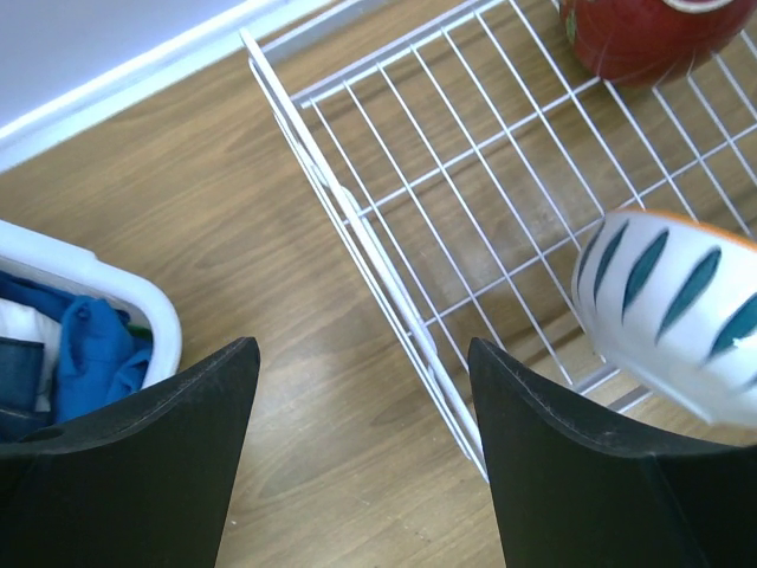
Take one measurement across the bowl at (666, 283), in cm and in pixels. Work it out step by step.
Actual size ≈ 6.8 cm
Edges: (664, 213), (664, 394)
Apparent size = 394 - 213 = 181 px
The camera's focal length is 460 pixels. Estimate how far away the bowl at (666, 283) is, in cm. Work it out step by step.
Distance from the camera = focal length × actual size / apparent size = 460 × 6.8 / 181 = 17.3 cm
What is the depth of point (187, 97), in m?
0.363
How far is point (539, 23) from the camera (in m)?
0.373
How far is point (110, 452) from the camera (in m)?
0.069
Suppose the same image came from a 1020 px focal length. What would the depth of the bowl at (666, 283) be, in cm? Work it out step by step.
Distance from the camera = focal length × actual size / apparent size = 1020 × 6.8 / 181 = 38.3 cm
